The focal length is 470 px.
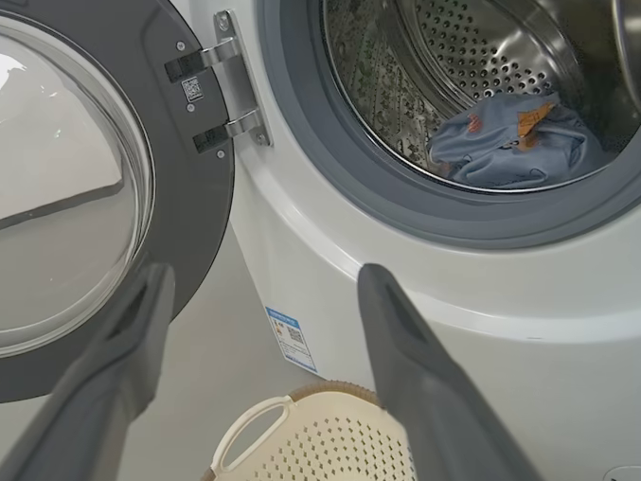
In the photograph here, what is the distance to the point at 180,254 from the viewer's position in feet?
1.46

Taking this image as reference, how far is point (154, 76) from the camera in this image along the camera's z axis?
0.37m

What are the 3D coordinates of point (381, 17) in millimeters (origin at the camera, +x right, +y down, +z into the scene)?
(77, -279, 568)

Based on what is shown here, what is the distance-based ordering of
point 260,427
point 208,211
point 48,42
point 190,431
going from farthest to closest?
1. point 190,431
2. point 260,427
3. point 208,211
4. point 48,42

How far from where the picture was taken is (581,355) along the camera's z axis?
1.128 feet

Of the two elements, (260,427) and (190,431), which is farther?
(190,431)

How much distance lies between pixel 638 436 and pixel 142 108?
44.4cm

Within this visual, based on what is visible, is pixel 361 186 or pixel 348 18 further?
pixel 348 18

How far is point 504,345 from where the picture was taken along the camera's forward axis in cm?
38.3

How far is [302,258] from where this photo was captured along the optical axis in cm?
50.0

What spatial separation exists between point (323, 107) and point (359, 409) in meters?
0.29

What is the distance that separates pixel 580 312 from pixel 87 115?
389mm

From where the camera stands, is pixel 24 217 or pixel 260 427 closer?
pixel 24 217

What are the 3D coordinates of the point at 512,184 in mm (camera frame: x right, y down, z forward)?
(165, -49, 420)

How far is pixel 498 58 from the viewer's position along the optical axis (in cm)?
57.0

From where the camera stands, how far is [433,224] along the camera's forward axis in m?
0.39

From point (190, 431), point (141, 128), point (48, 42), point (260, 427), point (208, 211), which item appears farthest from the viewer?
point (190, 431)

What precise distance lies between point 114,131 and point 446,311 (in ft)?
1.05

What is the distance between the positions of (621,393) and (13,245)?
1.496ft

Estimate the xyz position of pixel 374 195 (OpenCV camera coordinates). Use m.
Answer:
(0.047, -0.040, 0.414)

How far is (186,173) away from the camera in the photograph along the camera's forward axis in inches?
16.41

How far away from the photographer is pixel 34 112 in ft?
1.03

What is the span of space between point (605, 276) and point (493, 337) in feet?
0.31
